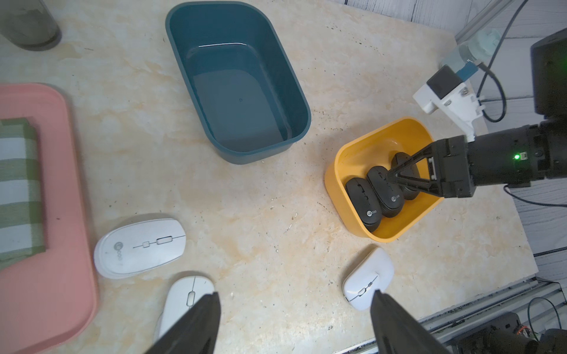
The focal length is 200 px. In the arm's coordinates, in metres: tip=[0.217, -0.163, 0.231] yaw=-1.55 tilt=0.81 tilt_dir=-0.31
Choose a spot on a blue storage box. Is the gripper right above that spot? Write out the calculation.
Blue storage box: at (239, 75)
Where the gripper would land: (241, 264)
Error right in the image ≈ -0.023 m
Error up in the image ≈ 0.307 m
Image right, in the arm's axes = (cos(yaw), sin(yaw)) = (cos(-1.55), sin(-1.55)) = (0.021, -1.000)
Image up, in the arm's axes = (-sin(yaw), cos(yaw)) = (1.000, 0.021)
Move = error right * image right + error up * image up = -0.023 * (0.021, -1.000) + 0.307 * (1.000, 0.021) = (0.307, 0.029) m
New position = tip + move = (0.217, -0.163) + (0.307, 0.029) = (0.524, -0.134) m
Length of the move = sqrt(0.307^2 + 0.029^2) = 0.308 m
Lined up (within 0.02 m)? 0.308 >= 0.02, so no
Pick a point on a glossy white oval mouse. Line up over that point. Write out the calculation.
Glossy white oval mouse: at (190, 288)
Where the gripper would land: (241, 264)
Error right in the image ≈ -0.065 m
Error up in the image ≈ -0.024 m
Image right, in the arm's axes = (cos(yaw), sin(yaw)) = (cos(-1.55), sin(-1.55)) = (0.021, -1.000)
Image up, in the arm's axes = (-sin(yaw), cos(yaw)) = (1.000, 0.021)
Move = error right * image right + error up * image up = -0.065 * (0.021, -1.000) + (-0.024) * (1.000, 0.021) = (-0.025, 0.064) m
New position = tip + move = (0.217, -0.163) + (-0.025, 0.064) = (0.192, -0.099) m
Length of the move = sqrt((-0.025)^2 + 0.064^2) = 0.069 m
Lined up before the move (within 0.02 m)? 0.069 >= 0.02, so no
